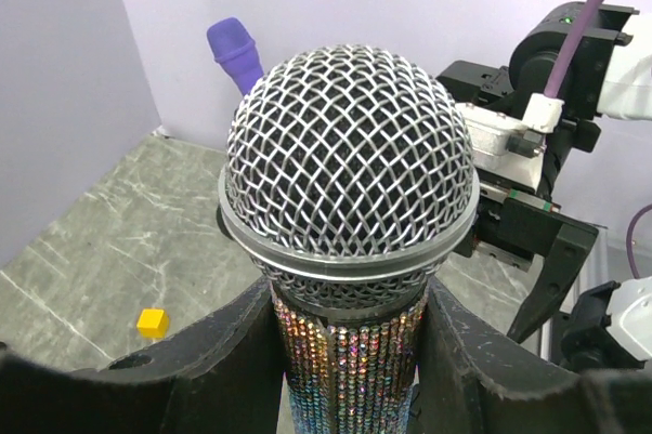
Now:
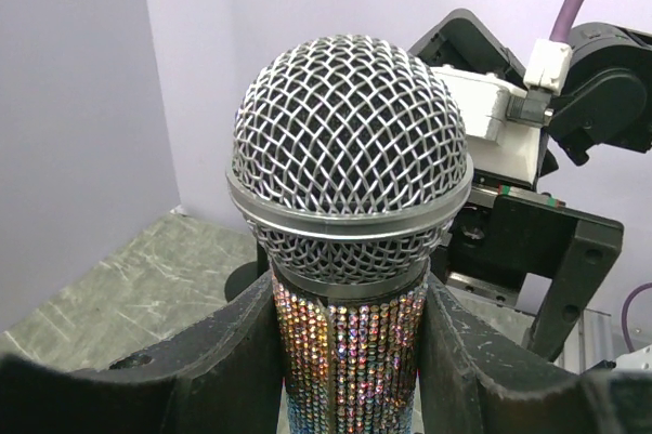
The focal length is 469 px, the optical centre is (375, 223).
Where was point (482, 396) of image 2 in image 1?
on the gripper
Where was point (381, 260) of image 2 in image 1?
moved
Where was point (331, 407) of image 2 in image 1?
moved
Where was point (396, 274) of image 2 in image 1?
moved
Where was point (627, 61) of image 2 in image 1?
moved
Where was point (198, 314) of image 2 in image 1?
[192, 244]
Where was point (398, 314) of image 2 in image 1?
moved
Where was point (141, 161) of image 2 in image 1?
[112, 82]
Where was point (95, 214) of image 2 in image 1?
[71, 144]
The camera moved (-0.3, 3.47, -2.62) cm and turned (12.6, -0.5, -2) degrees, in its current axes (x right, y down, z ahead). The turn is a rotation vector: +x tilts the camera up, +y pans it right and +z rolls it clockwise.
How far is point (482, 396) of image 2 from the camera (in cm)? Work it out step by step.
Same point in image 1: it moves with the camera, so can't triangulate
Depth by eye ≈ 6.2 cm
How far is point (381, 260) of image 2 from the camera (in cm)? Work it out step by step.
Same point in image 1: it moved, so can't triangulate
Depth by eye ≈ 8.9 cm
